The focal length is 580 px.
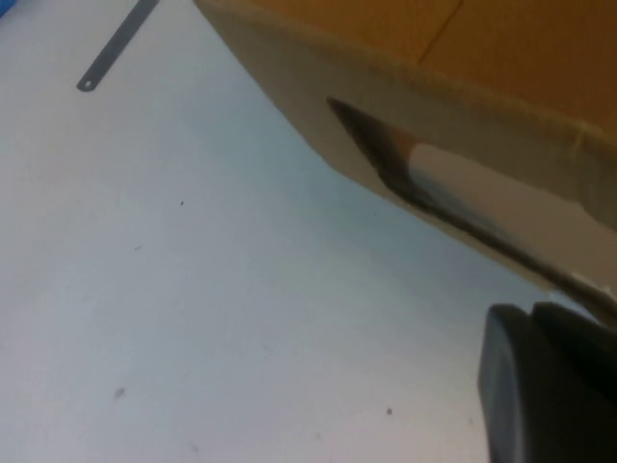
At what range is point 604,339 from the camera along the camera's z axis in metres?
0.093

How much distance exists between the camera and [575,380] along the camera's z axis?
0.254 feet

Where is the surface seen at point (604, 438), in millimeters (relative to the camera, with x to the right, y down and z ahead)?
(29, 19, 56)

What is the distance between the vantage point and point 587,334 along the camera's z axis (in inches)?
3.74

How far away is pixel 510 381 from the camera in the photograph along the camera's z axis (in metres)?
0.081

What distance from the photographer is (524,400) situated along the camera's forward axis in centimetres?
7.0

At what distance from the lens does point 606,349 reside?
8.9cm

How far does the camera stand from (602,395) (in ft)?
0.236

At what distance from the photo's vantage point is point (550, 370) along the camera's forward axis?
0.264ft

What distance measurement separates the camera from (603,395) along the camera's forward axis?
2.83 inches
